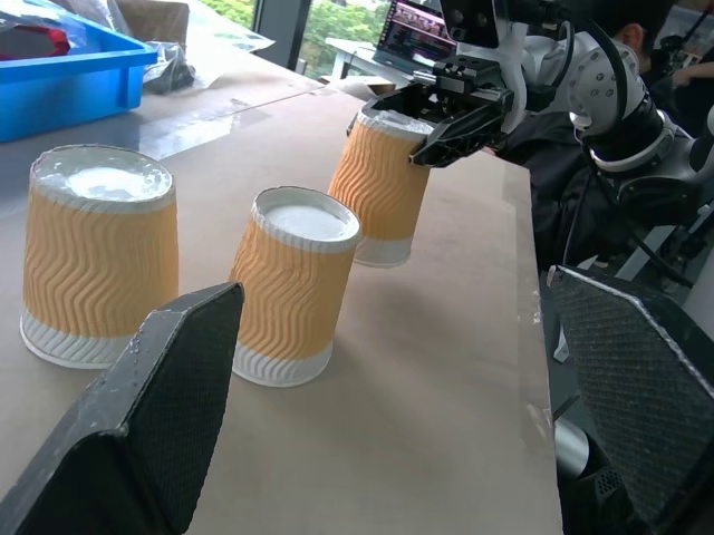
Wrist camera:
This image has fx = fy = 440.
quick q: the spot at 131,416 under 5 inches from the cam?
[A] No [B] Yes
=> [B]
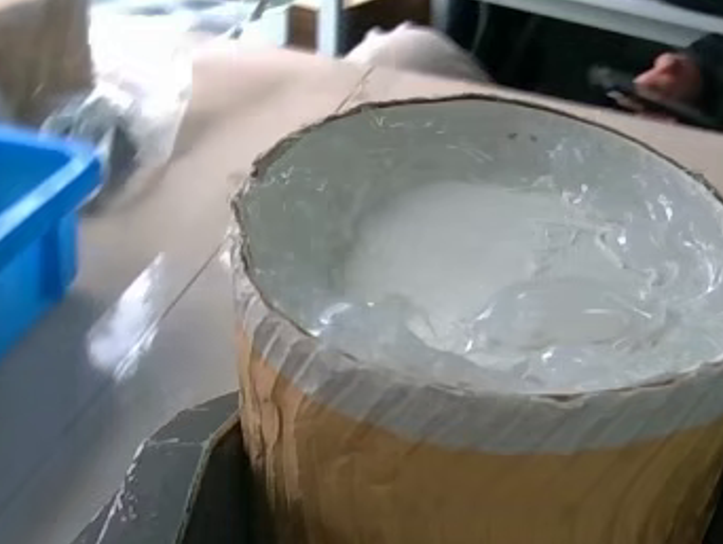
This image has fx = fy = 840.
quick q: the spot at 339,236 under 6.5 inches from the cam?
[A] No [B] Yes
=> [B]
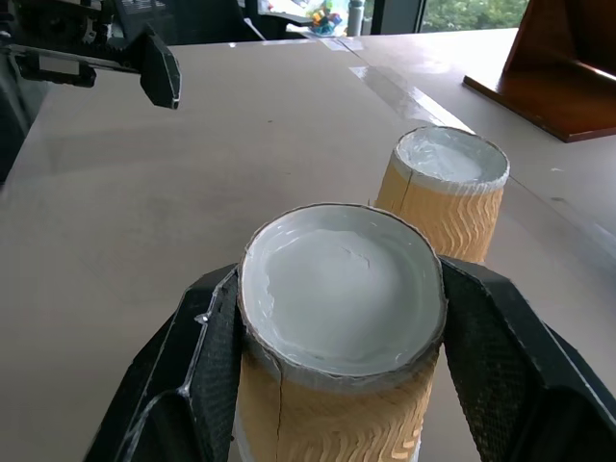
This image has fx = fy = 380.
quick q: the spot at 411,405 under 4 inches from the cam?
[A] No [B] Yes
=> [B]
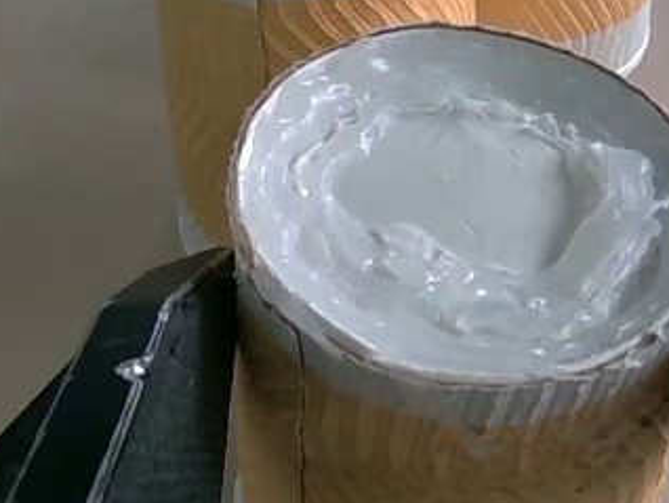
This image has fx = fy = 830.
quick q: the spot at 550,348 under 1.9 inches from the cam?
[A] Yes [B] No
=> [B]
